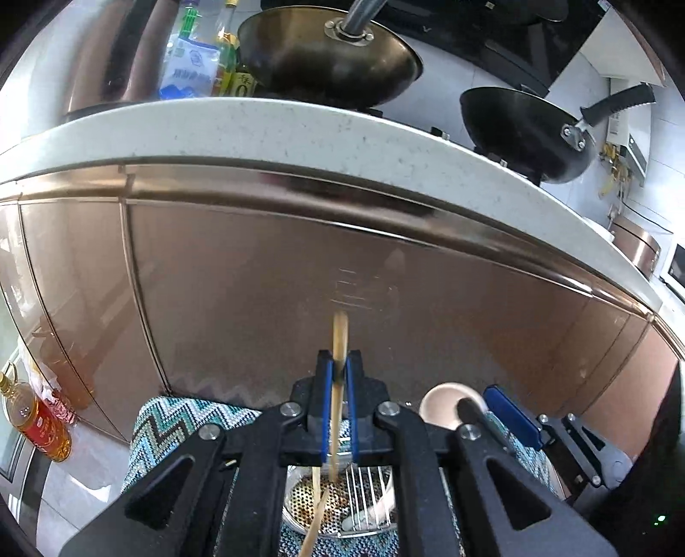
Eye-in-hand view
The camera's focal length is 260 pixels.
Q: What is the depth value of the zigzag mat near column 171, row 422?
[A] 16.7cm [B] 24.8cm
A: B
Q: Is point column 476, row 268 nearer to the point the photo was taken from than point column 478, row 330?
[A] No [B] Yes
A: B
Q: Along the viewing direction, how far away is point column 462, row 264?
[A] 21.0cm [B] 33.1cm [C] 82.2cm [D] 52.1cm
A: A
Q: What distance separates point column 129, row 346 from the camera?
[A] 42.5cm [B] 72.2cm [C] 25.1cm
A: C
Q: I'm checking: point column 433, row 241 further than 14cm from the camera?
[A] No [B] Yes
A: B
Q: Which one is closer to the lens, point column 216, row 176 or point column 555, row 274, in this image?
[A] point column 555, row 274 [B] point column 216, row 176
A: B
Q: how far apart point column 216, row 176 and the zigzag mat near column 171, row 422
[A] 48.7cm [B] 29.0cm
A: B
